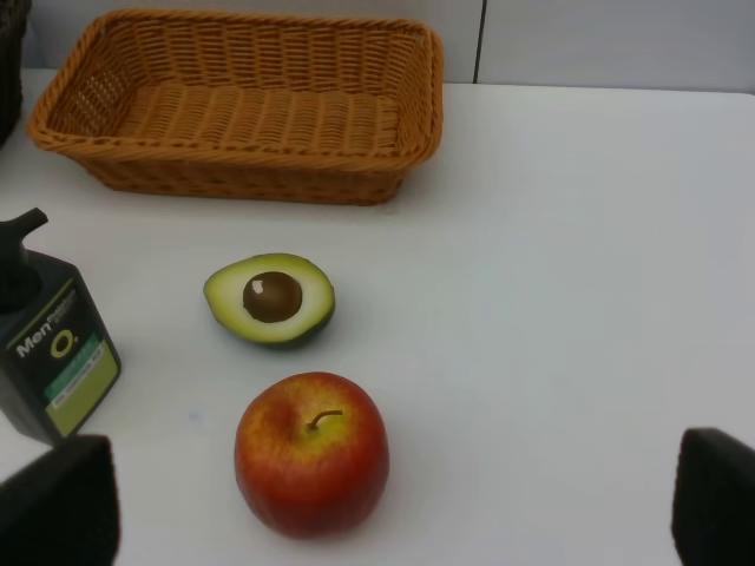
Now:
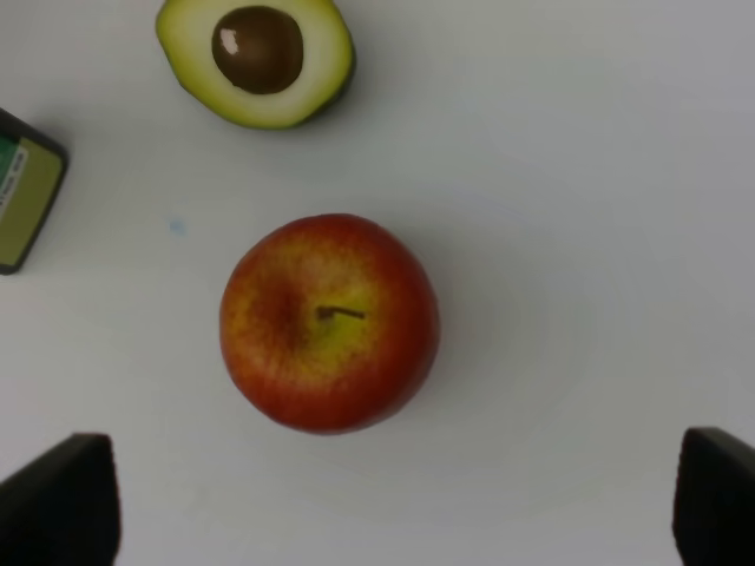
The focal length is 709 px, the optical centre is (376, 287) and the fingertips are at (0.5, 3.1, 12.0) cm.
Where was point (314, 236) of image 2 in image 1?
[309, 378]
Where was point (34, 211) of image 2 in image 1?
[92, 398]
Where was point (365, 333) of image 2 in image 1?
[340, 431]
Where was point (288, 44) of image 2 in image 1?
[293, 291]
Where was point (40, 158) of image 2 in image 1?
[108, 359]
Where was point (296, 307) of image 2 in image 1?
[294, 419]
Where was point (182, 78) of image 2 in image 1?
[218, 316]
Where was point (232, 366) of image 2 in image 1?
[244, 457]
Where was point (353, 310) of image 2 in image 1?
[335, 410]
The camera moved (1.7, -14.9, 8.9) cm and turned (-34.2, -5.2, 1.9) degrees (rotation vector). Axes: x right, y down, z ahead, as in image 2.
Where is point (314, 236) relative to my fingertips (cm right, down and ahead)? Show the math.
Same point in image 1: (309, 378)
Lens distortion: small
With the camera's turn undone = (309, 378) rotated by (34.2, 5.2, -1.9) degrees = (367, -71)
Parallax in y = -71 - 236 = -307 px
Pixels from centre = -71 - 287 = -358 px
Depth = (focal length × move down - pixels from centre × move ahead) / parallax = (709 × (-14.9) - (-358) × 8.9) / (-307) = (-10564.1 - (-3186.2)) / (-307) = -7377.9 / (-307) = 24.0 cm
Right of the camera = (x - centre x) × depth / focal length = (314 - 376) × 24.0 / 709 = -2.1 cm
Down from the camera = (y - centre y) × depth / focal length = (236 - 287) × 24.0 / 709 = -1.7 cm
From the fingertips = (right, down, depth) - fingertips = (-2.1, -1.7, 24.0) - (0.5, 3.1, 12.0) = (-2.6, -4.8, 12.0) cm
Would the fingertips close on that exact spot? no
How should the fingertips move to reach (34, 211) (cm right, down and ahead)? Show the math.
Same point in image 1: (92, 398)
Lens distortion: small
With the camera's turn undone = (92, 398) rotated by (34.2, 5.2, -1.9) degrees = (141, -35)
Parallax in y = -35 - 211 = -246 px
Pixels from centre = -35 - 287 = -322 px
Depth = (focal length × move down - pixels from centre × move ahead) / parallax = (709 × (-14.9) - (-322) × 8.9) / (-246) = (-10564.1 - (-2865.8)) / (-246) = -7698.3 / (-246) = 31.3 cm
Right of the camera ≈ -14.9 cm
Down from the camera ≈ -3.3 cm
From the fingertips = (right, down, depth) - fingertips = (-14.9, -3.3, 31.3) - (0.5, 3.1, 12.0) = (-15.4, -6.4, 19.3) cm
Would the fingertips close on that exact spot? no
